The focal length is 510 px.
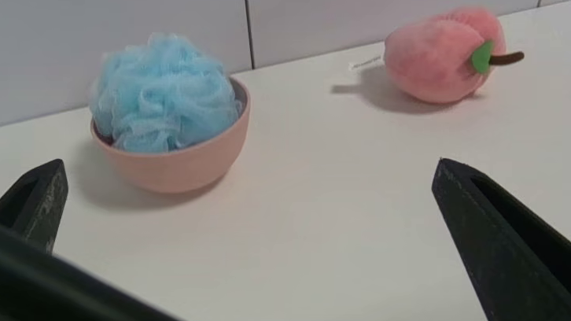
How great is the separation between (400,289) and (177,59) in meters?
0.260

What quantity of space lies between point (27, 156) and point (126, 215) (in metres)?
0.178

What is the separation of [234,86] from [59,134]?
24.4 cm

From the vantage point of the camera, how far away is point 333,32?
2.232 feet

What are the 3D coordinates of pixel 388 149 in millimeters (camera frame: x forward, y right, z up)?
(511, 97, 9)

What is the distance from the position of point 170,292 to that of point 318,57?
408 mm

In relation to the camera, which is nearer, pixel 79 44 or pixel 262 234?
pixel 262 234

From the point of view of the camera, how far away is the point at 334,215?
437 millimetres

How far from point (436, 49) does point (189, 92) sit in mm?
251

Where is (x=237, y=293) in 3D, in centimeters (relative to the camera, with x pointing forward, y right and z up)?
(37.5, -3.7, -10.0)

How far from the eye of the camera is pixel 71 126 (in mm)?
587

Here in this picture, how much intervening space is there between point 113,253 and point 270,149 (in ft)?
0.628

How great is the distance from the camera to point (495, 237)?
0.346ft

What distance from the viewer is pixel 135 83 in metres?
0.420

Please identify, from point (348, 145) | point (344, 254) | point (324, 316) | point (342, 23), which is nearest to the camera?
point (324, 316)

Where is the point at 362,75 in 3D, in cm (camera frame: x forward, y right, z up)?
(63.6, 8.9, 10.2)

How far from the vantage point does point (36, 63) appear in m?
0.575

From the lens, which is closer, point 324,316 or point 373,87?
point 324,316

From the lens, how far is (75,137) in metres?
0.566

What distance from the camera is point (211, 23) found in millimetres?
620

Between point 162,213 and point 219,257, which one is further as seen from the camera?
point 162,213

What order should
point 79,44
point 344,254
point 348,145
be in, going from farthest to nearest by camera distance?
point 79,44 > point 348,145 > point 344,254

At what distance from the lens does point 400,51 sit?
1.803ft
